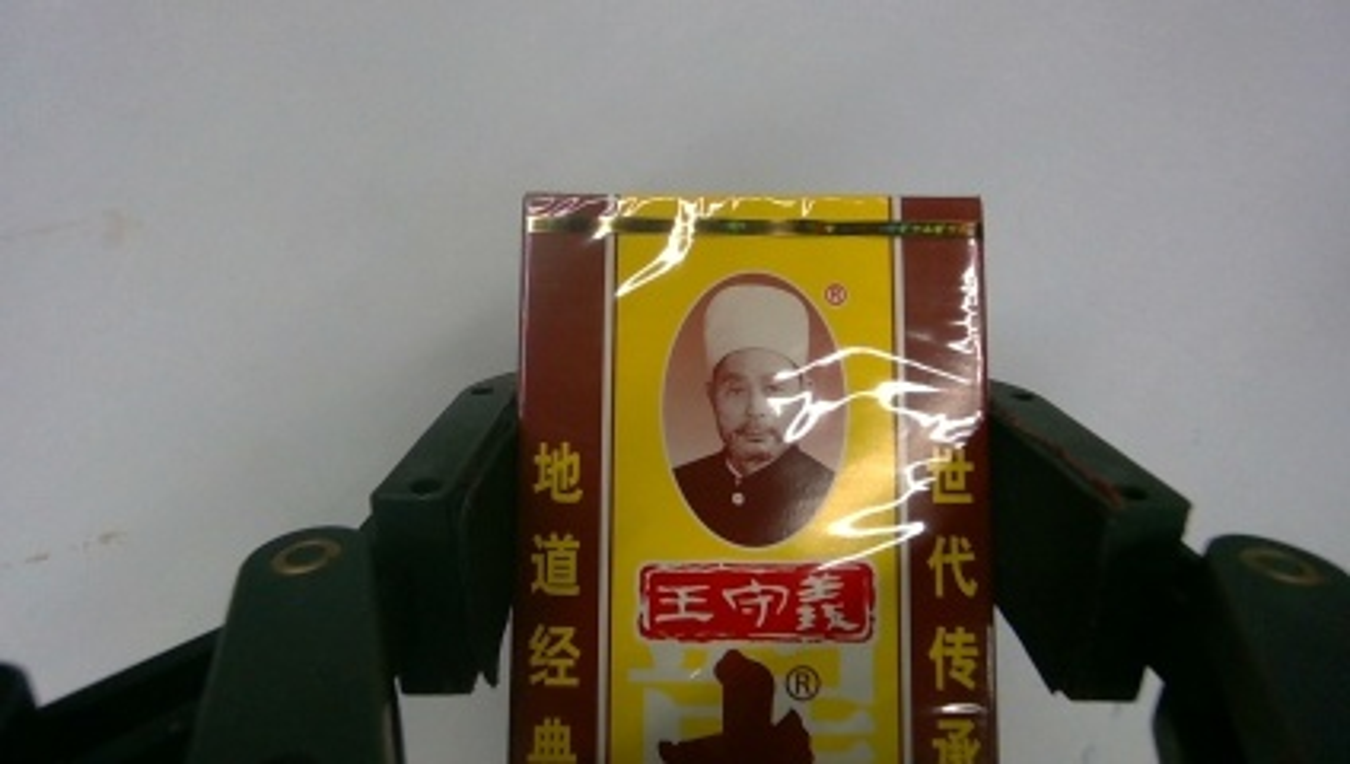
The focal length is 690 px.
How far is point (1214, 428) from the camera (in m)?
0.135
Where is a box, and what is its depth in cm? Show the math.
Position in the image: (753, 615)
Edges: (523, 479), (985, 479)
Apparent span = 985 - 523 = 462 px
Real span ≈ 5.1 cm
Distance = focal length · real span / apparent span = 690 · 5.1 / 462 = 7.6 cm
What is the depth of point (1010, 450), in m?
0.076
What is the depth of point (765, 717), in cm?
7.1
